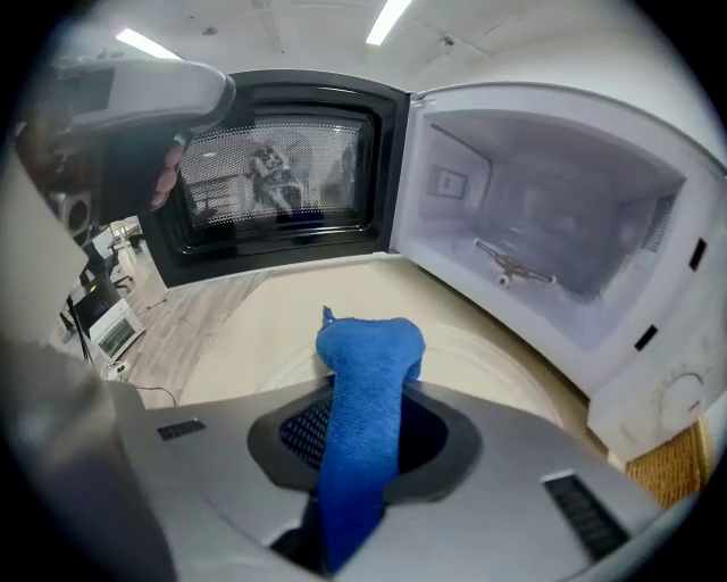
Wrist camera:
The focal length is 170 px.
| sensor-to-plate seen at (x=487, y=365) distance | 136 mm |
| point (x=427, y=157) distance from lens | 199 mm |
| depth at point (x=308, y=206) | 203 mm |
| more distant of the cloth seen at (x=369, y=352) / point (x=393, y=213) | point (x=393, y=213) |
| point (x=273, y=207) distance from lens | 185 mm |
